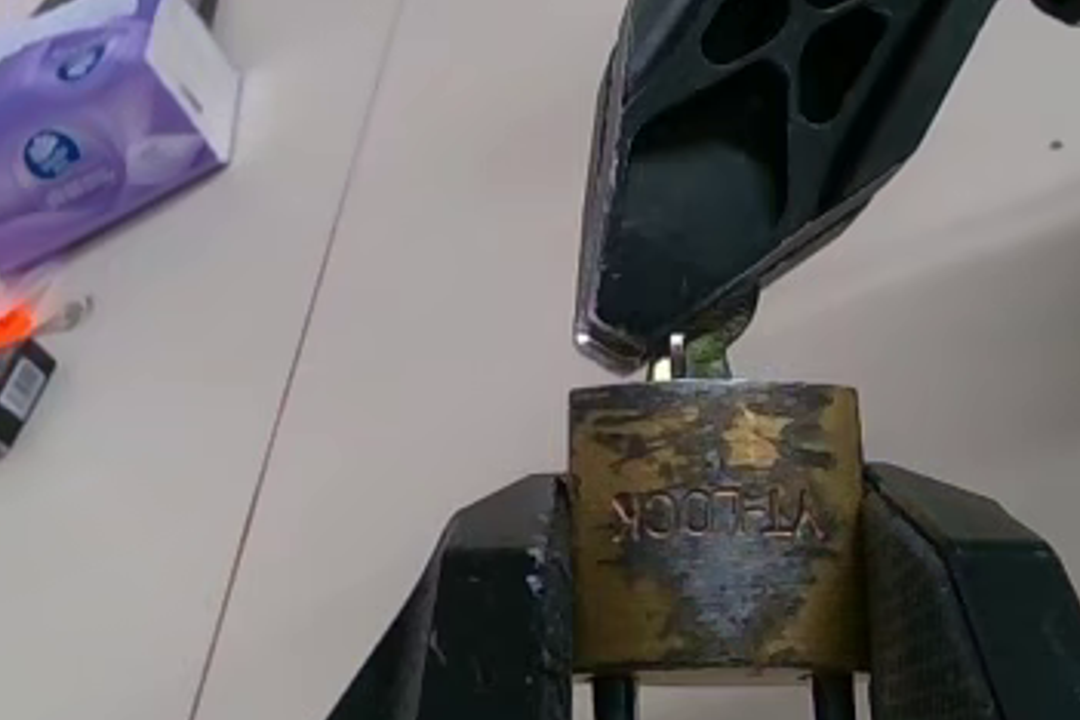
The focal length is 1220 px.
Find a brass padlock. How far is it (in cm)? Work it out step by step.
Location: (715, 487)
Edges: (713, 379), (719, 674)
Span in the image = √((719 - 713)² + (674 - 379)²) = 295 px
Actual span ≈ 2.3 cm
Distance from the camera = focal length × actual span / span in the image = 1220 × 2.3 / 295 = 9.5 cm
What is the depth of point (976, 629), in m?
0.070
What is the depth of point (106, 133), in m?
0.452
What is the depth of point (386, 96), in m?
0.454
